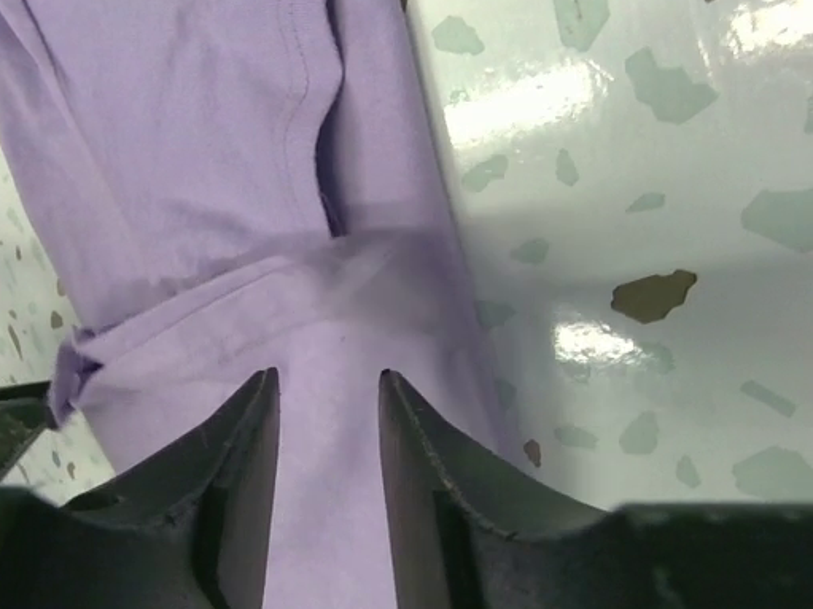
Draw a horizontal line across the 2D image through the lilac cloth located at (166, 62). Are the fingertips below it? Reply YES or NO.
YES

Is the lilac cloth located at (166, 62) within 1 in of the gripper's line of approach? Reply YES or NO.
NO

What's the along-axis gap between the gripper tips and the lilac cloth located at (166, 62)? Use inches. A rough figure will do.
5 in

